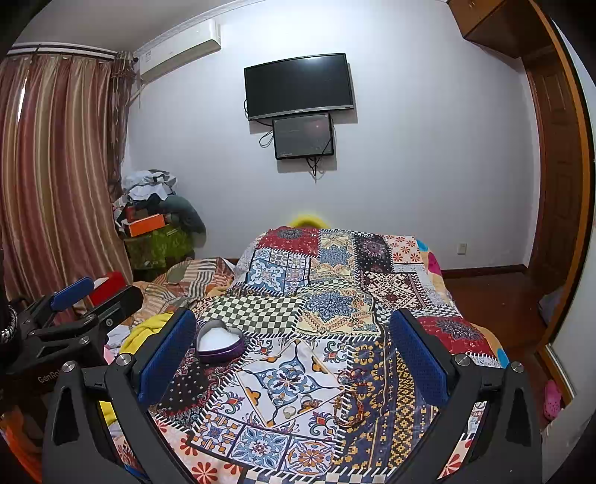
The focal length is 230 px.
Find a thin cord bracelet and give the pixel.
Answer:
(350, 404)

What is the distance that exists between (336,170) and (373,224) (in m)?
0.461

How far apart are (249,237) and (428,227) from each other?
4.582 ft

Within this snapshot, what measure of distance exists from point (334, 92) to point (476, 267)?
1.777m

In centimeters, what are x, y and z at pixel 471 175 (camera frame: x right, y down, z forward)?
(133.5, -52.4, 125.9)

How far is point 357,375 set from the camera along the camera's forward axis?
13.24 inches

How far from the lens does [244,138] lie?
5.034 ft

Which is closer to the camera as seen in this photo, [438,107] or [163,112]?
[438,107]

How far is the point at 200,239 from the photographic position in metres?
1.904

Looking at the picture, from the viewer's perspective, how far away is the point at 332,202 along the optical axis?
5.199 feet

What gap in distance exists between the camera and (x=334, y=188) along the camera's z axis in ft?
5.071

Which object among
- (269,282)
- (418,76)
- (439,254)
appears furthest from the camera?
(439,254)

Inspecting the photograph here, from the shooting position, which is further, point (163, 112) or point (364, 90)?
point (163, 112)

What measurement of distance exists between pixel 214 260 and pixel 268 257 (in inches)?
19.85

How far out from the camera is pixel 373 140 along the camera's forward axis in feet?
4.467

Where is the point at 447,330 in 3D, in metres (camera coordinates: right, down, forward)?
(0.301, 0.161, 0.346)

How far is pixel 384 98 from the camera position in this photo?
4.043ft

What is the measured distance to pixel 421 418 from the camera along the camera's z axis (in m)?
0.189
